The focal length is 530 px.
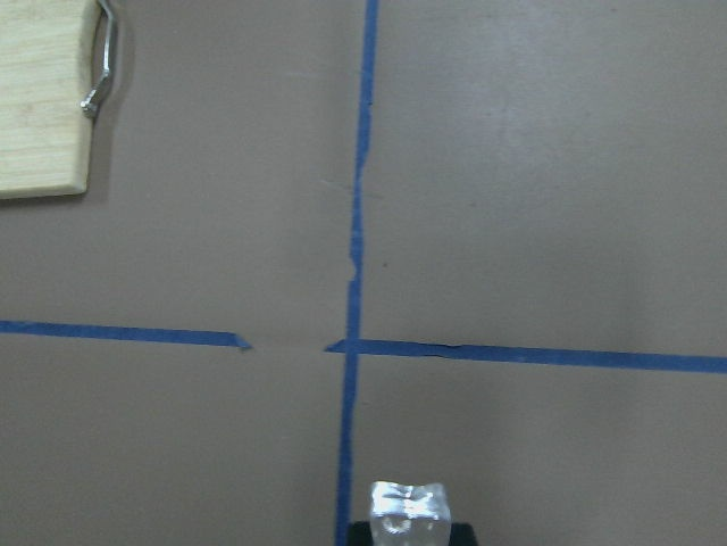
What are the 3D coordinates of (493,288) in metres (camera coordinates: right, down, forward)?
(0.086, 0.011, 0.351)

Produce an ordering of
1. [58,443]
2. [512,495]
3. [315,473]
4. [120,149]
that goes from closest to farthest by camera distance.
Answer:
1. [512,495]
2. [315,473]
3. [58,443]
4. [120,149]

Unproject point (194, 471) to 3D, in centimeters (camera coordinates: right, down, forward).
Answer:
(-11.9, 14.0, 36.8)

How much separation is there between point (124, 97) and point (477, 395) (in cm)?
35.9

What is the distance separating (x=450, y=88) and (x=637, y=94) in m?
0.126

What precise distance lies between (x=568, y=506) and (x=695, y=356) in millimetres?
121

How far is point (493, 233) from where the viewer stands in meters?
0.357

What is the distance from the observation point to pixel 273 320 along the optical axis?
0.375 meters

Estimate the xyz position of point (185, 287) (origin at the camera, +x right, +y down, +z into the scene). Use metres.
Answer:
(-0.133, 0.012, 0.392)

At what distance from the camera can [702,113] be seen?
0.345 meters

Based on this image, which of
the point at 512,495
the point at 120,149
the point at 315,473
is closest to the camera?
the point at 512,495

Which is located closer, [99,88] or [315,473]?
[315,473]

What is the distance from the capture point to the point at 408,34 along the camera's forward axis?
391mm

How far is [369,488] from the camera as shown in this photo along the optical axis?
0.345 metres

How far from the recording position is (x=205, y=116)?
41.1 centimetres

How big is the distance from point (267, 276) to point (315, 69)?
0.162m

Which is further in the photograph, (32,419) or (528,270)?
(32,419)

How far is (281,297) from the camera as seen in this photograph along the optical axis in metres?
0.377

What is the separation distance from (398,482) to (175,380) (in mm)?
174

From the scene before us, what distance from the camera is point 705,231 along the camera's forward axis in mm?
333

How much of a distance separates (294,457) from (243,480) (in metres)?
0.040

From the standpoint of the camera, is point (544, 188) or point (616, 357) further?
point (544, 188)

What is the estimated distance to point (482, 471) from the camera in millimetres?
335
